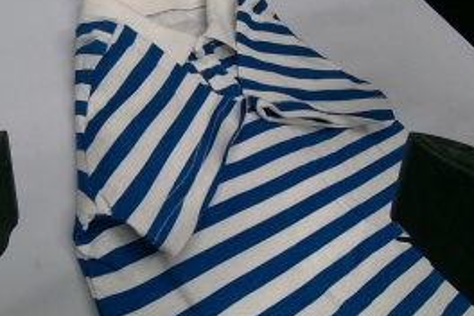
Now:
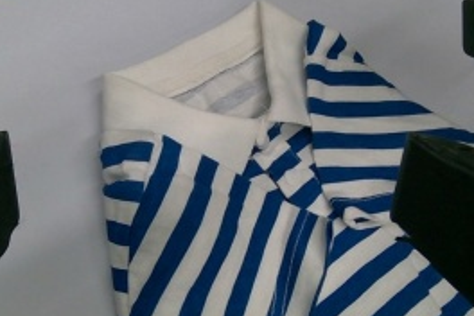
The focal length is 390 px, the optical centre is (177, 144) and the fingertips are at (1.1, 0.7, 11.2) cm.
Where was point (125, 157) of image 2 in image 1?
[95, 27]
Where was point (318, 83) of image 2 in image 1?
[245, 25]
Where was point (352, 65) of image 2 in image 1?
[271, 20]
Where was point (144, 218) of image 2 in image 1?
[104, 67]
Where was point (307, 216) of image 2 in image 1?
[228, 101]
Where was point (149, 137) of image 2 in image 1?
[114, 20]
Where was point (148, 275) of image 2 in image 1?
[103, 105]
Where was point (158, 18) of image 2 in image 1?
out of view
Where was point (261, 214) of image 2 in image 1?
[194, 94]
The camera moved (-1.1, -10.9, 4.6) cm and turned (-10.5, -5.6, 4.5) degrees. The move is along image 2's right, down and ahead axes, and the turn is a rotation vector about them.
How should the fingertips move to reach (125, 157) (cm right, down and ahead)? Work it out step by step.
Same point in image 1: (95, 27)
Lens distortion: small
Without the rotation = (95, 27) rotated by (10.5, 5.6, -4.5) degrees = (117, -48)
Parallax in y = -48 − 157 = -205 px
Pixels from centre = -48 − 144 = -192 px
Depth = (focal length × move down − pixels from centre × move ahead) ÷ parallax = (390 × (-10.9) − (-192) × 4.6) ÷ (-205) = (-4251 − (-883.2)) ÷ (-205) = -3367.8 ÷ (-205) = 16.4 cm
Right of the camera = (x − centre x) × depth ÷ focal length = (125 − 177) × 16.4 ÷ 390 = -2.2 cm
Down from the camera = (y − centre y) × depth ÷ focal length = (157 − 144) × 16.4 ÷ 390 = 0.5 cm
Offset = (right, down, depth) − fingertips = (-2.2, 0.5, 16.4) − (1.1, 0.7, 11.2) = (-3.3, -0.2, 5.2) cm
Between the fingers? no
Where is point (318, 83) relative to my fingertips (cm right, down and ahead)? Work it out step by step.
Same point in image 1: (245, 25)
Lens distortion: small
Without the rotation = (245, 25) rotated by (10.5, 5.6, -4.5) degrees = (279, -70)
Parallax in y = -70 − 83 = -153 px
Pixels from centre = -70 − 144 = -214 px
Depth = (focal length × move down − pixels from centre × move ahead) ÷ parallax = (390 × (-10.9) − (-214) × 4.6) ÷ (-153) = (-4251 − (-984.4)) ÷ (-153) = -3266.6 ÷ (-153) = 21.4 cm
Right of the camera = (x − centre x) × depth ÷ focal length = (318 − 177) × 21.4 ÷ 390 = 7.7 cm
Down from the camera = (y − centre y) × depth ÷ focal length = (83 − 144) × 21.4 ÷ 390 = -3.3 cm
Offset = (right, down, depth) − fingertips = (7.7, -3.3, 21.4) − (1.1, 0.7, 11.2) = (6.6, -4.0, 10.2) cm
Between the fingers? no
